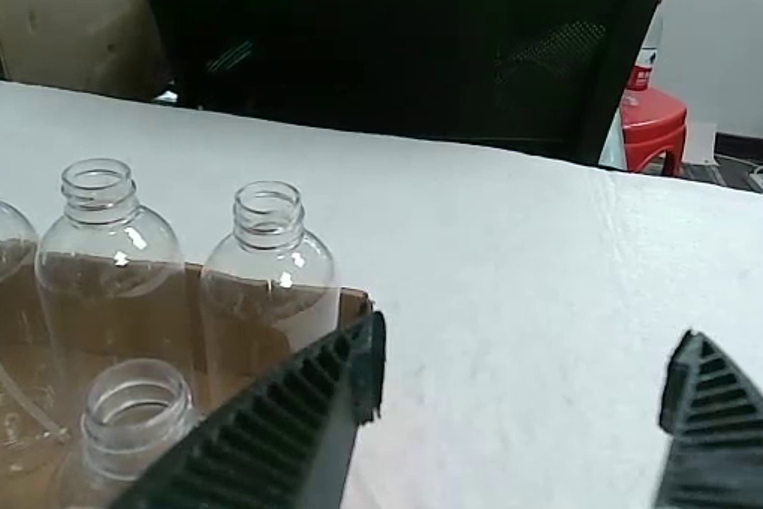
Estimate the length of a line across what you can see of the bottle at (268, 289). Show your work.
Actual size ≈ 3.9 cm
Endpoints: (201, 298), (336, 281)
Size in the image = √((336 - 201)² + (298 - 281)²) = 136 px
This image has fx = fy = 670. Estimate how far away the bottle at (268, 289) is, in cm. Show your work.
Distance from the camera = focal length × actual size / size in the image = 670 × 3.9 / 136 = 19.2 cm
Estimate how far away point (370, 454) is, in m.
0.257
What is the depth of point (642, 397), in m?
0.293
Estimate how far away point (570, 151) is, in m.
0.649
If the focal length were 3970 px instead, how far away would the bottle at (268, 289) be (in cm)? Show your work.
Distance from the camera = focal length × actual size / size in the image = 3970 × 3.9 / 136 = 113.8 cm
